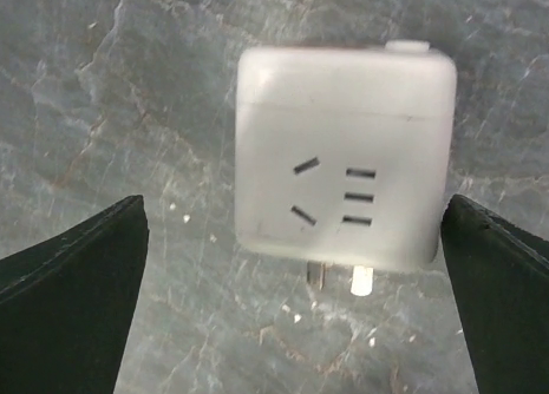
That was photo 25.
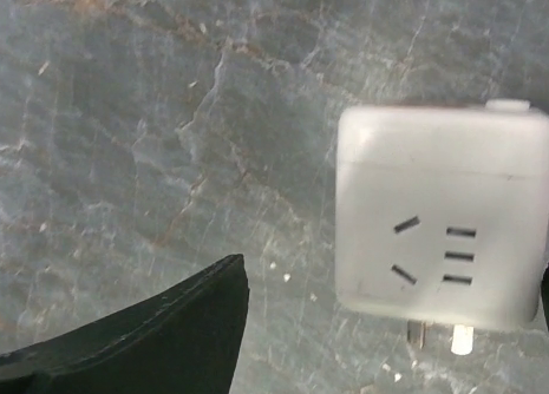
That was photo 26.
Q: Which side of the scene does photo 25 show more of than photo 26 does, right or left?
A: right
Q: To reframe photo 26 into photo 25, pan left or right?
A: right
